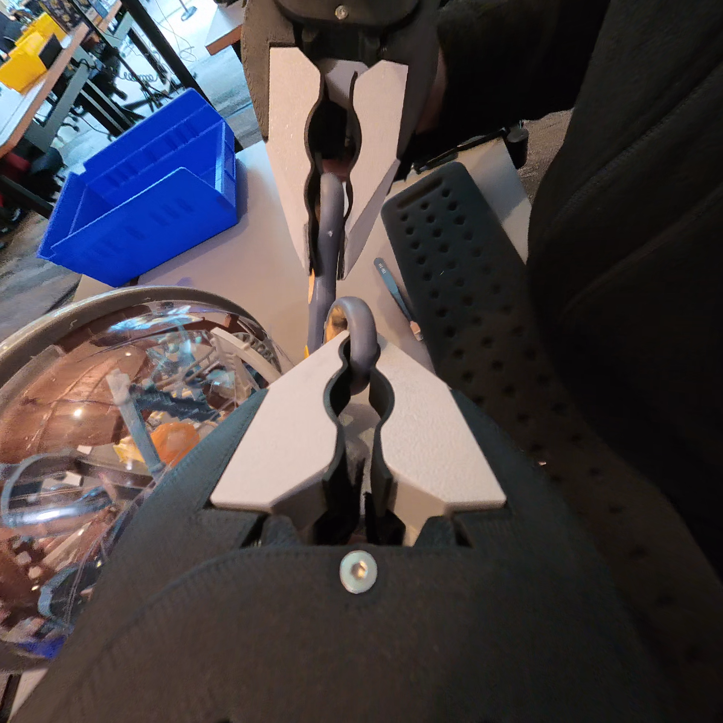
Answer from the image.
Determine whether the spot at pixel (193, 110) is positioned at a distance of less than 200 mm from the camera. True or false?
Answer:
False.
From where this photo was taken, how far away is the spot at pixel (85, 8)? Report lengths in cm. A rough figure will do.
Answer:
197 cm.
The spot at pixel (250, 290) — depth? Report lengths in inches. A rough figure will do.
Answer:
16 in.
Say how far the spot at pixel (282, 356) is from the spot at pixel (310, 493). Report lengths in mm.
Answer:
283 mm.
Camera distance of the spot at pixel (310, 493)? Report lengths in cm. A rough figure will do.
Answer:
7 cm.
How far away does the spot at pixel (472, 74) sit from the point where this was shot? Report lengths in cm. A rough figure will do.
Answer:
22 cm.
